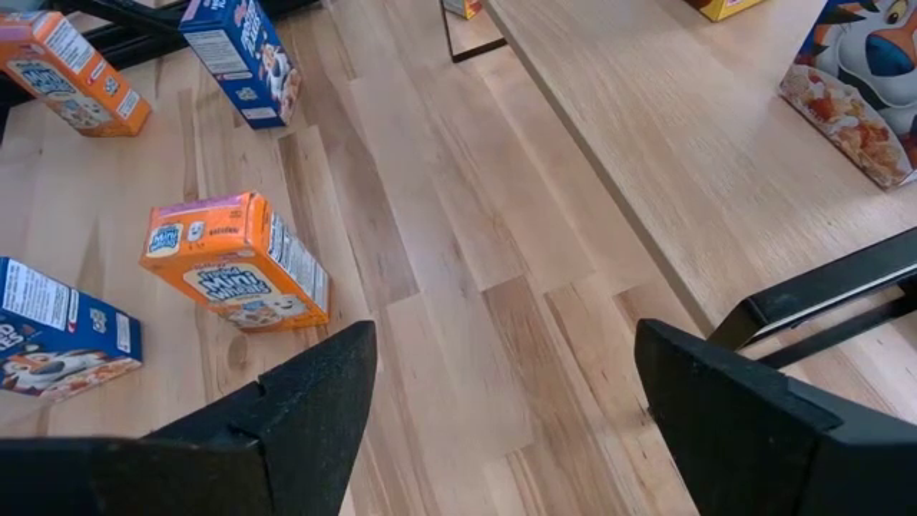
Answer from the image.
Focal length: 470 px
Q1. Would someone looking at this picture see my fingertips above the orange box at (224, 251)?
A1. No.

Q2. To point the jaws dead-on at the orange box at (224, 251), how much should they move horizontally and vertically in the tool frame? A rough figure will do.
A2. Left by 16 cm, down by 4 cm.

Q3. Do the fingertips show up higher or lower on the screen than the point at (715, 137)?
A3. Lower.

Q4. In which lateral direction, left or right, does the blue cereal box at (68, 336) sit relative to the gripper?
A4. Left.

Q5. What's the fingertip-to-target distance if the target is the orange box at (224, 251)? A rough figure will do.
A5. 23 cm.

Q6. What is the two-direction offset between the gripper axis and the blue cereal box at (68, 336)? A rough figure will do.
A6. Left by 29 cm, down by 11 cm.

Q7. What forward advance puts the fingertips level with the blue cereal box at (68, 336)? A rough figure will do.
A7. 18 cm.

